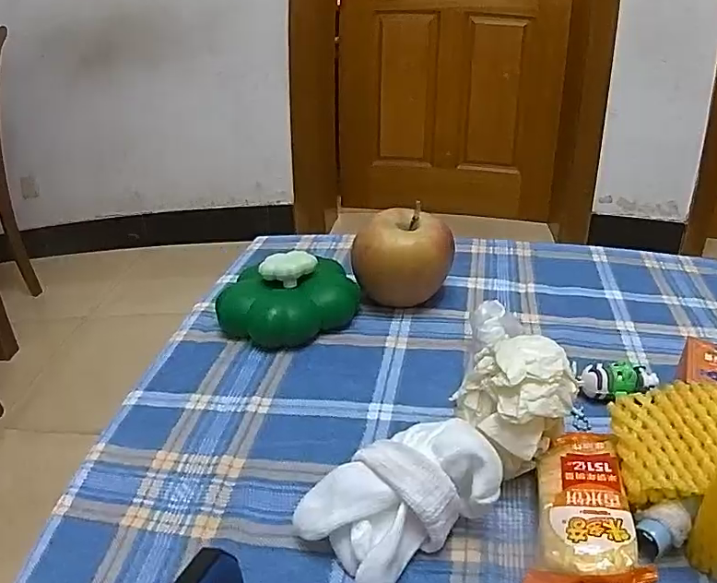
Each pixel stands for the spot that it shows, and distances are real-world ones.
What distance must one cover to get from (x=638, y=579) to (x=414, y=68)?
1.946 metres

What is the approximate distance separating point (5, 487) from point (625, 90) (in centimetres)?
198.7

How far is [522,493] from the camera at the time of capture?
0.233 m

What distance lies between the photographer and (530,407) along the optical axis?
0.209m

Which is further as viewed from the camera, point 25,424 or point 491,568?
point 25,424

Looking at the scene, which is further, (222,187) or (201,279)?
(222,187)

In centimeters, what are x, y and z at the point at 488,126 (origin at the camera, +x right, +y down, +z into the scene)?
(43.5, -59.3, 192.0)

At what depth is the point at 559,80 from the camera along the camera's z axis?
1.768 meters

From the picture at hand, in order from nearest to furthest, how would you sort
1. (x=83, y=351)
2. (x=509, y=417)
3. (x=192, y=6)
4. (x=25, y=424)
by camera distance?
(x=509, y=417), (x=25, y=424), (x=83, y=351), (x=192, y=6)

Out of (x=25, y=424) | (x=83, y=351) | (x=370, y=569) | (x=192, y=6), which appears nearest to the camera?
(x=370, y=569)

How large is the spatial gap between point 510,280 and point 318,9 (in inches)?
59.58

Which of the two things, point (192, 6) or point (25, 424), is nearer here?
point (25, 424)

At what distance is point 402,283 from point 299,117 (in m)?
1.535

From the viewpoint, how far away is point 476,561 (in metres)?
0.202

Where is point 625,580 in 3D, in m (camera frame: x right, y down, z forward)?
(0.094, 0.103, 0.168)

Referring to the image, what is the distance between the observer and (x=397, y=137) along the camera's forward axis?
2.025 metres

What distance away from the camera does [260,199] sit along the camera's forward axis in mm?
1931

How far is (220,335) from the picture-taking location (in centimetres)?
37.3

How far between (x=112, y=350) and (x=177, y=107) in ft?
2.761

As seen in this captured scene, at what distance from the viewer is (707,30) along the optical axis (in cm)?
141.2

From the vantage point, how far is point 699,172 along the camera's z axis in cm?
163.8

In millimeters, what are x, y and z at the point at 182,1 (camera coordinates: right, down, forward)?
(-611, -949, 1619)

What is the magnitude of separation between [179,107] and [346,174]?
686 millimetres
